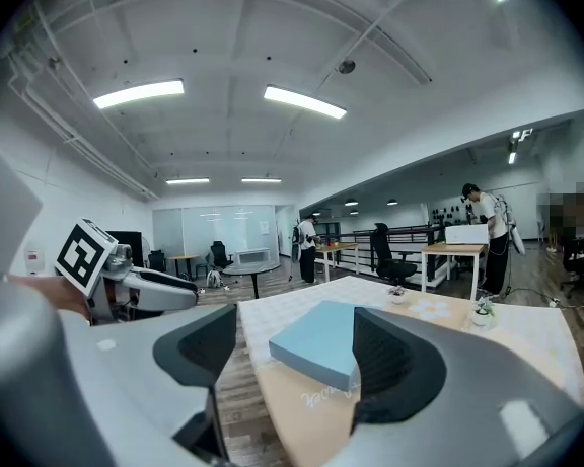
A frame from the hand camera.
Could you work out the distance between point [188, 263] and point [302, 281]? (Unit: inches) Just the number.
137.6
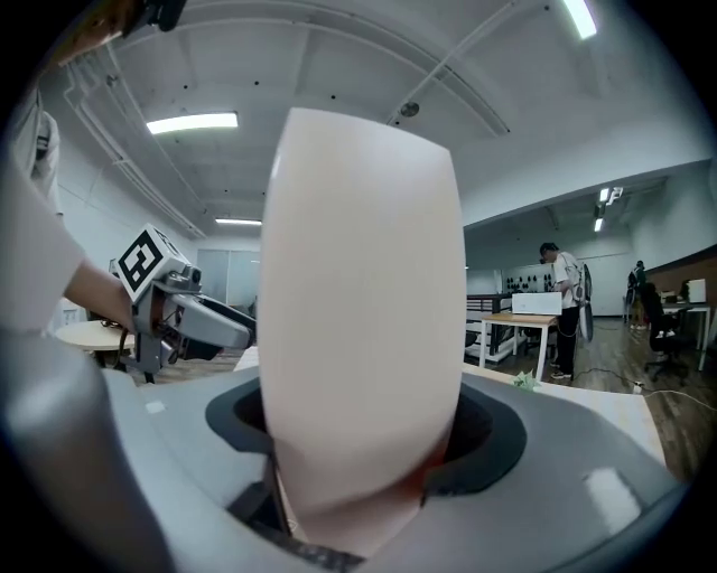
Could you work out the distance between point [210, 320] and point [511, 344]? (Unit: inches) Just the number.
139.5
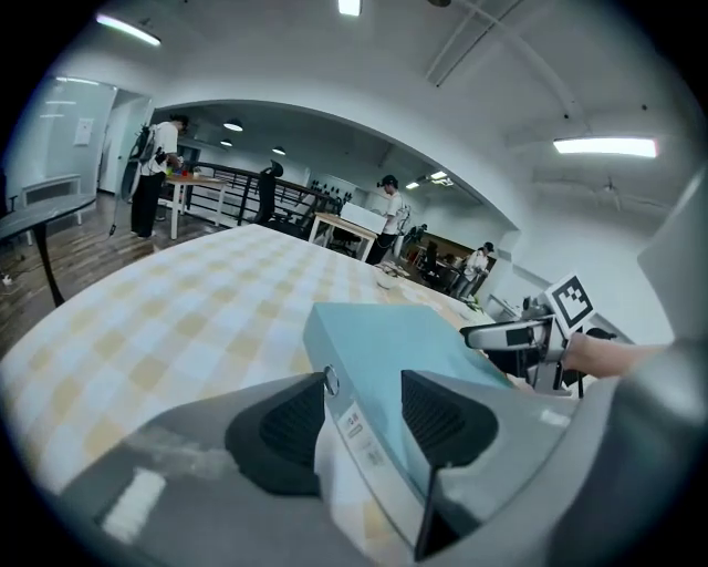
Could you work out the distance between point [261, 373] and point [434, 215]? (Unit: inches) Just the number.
269.7
